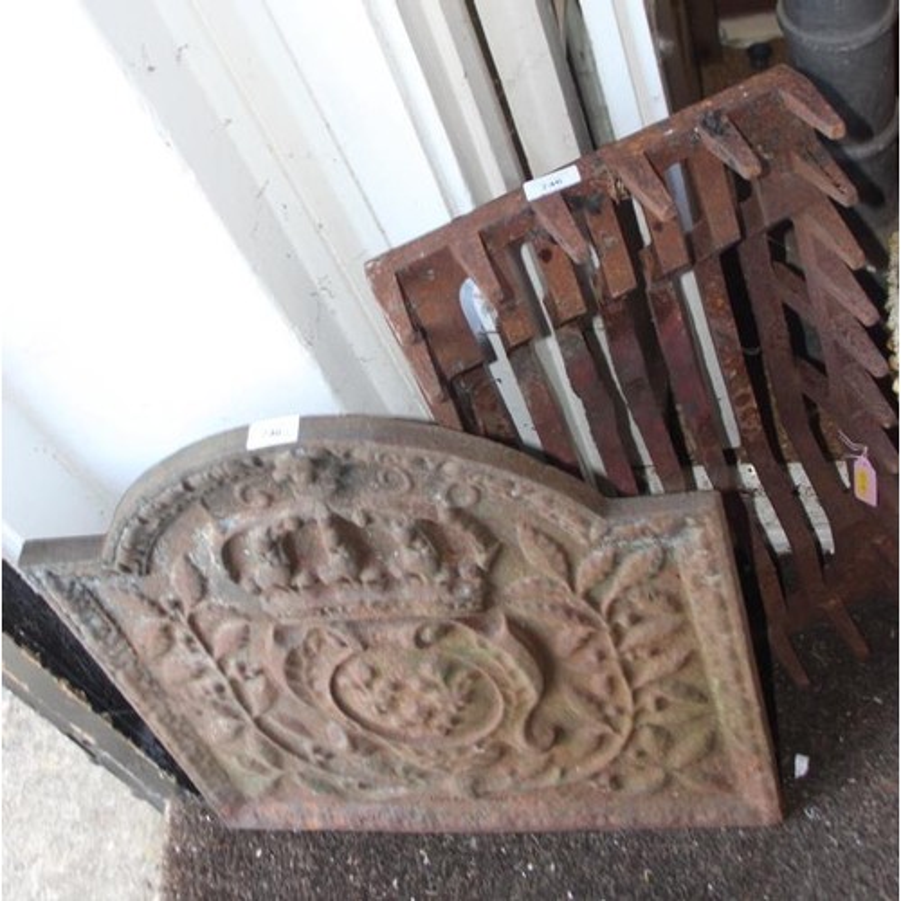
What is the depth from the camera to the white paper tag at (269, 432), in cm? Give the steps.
Edges: (246, 437), (299, 428)
Physical size across the line of sight ≈ 4.7 cm
Size in the image = √((299 - 246)² + (437 - 428)²) = 54 px
Focal length ≈ 1420 px
Distance = focal length · physical size / size in the image = 1420 · 4.7 / 54 = 123.6 cm
